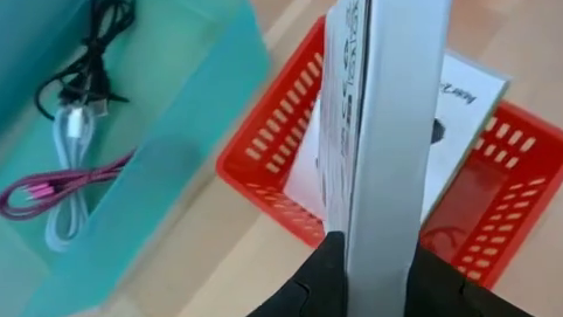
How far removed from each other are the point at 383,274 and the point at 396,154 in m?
0.025

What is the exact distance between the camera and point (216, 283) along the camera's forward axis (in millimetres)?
263

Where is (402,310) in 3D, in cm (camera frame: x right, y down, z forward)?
(2.6, 3.2, 7.6)

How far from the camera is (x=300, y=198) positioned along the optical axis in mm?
240

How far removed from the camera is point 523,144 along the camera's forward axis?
0.189m

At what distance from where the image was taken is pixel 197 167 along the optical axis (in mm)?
289

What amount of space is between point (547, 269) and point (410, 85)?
0.657ft

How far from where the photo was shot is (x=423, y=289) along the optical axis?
0.067m

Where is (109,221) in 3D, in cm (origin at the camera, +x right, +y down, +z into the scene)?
(-10.5, 3.9, 24.2)

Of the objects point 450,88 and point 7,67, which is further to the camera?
point 7,67

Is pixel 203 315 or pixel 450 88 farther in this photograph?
pixel 203 315

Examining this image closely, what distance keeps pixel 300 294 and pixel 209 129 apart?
0.717 ft

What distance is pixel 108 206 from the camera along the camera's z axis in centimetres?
23.5

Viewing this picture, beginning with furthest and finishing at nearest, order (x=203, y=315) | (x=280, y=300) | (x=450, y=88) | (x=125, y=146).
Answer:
(x=125, y=146), (x=203, y=315), (x=450, y=88), (x=280, y=300)

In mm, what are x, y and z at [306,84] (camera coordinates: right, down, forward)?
(16, -45, 238)

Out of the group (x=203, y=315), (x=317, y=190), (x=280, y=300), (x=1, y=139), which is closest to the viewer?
(x=280, y=300)

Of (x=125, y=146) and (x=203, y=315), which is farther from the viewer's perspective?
(x=125, y=146)

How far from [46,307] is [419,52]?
0.256 meters

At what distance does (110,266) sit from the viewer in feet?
0.872

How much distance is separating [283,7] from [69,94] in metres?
0.181

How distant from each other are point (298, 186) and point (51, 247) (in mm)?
203

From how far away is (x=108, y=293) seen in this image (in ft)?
0.919

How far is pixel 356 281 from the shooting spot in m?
0.077
